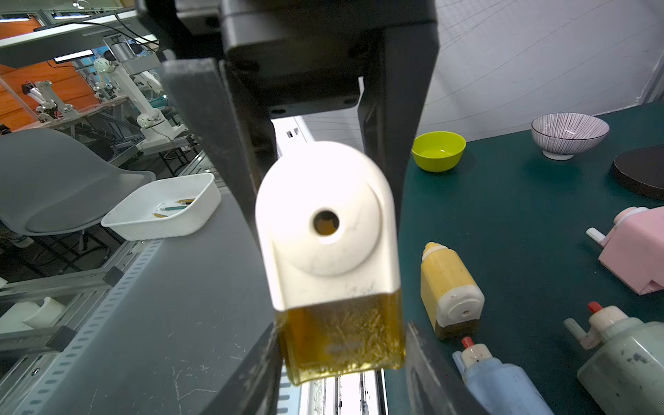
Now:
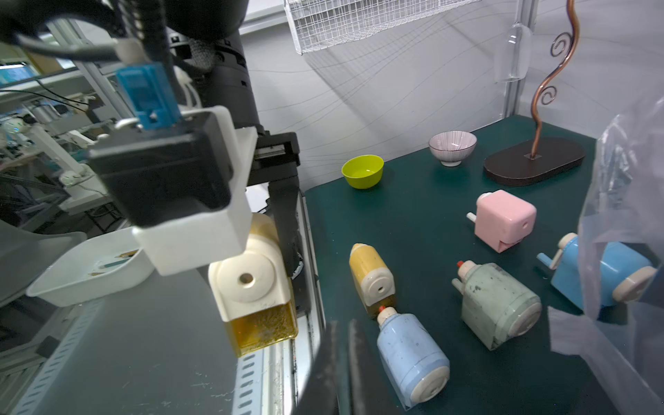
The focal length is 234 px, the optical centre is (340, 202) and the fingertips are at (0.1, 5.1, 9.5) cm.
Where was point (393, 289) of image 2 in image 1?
[478, 314]
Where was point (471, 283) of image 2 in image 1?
[625, 345]
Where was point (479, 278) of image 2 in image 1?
[644, 344]
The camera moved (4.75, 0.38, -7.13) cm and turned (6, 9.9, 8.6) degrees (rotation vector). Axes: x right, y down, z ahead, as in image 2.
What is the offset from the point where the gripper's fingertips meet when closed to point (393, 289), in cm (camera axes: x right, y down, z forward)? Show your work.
In image 1: (478, 314)
Lens distortion: small
Without the rotation = (478, 314) rotated by (-6, -9.9, -8.6) degrees = (449, 315)
Disparity in x = 449 − 393 = 56 px
Pixels from centre = 449 − 340 = 109 px
Depth = (focal length × move right − pixels from centre × move ahead) / disparity = (234 × 4.75 − 109 × (-7.13)) / 56 = (1111.5 − (-777.17)) / 56 = 1888.67 / 56 = 33.7 cm
Right of the camera ≈ 7.6 cm
Down from the camera ≈ 11.8 cm
Offset = (right, down, depth) − fingertips = (7.6, 11.8, 33.7) − (0.1, 5.1, 9.5) = (7.5, 6.7, 24.2) cm
Between the fingers? no
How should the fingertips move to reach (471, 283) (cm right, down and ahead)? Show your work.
In image 1: (625, 345)
Lens distortion: small
Without the rotation = (625, 345) rotated by (-6, -9.9, -8.6) degrees = (569, 314)
Disparity in x = 569 − 471 = 98 px
Pixels from centre = 569 − 340 = 229 px
Depth = (focal length × move right − pixels from centre × move ahead) / disparity = (234 × 4.75 − 229 × (-7.13)) / 98 = (1111.5 − (-1632.77)) / 98 = 2744.27 / 98 = 28.0 cm
Right of the camera ≈ 15.6 cm
Down from the camera ≈ 9.0 cm
Offset = (right, down, depth) − fingertips = (15.6, 9.0, 28.0) − (0.1, 5.1, 9.5) = (15.5, 3.9, 18.5) cm
Between the fingers? no
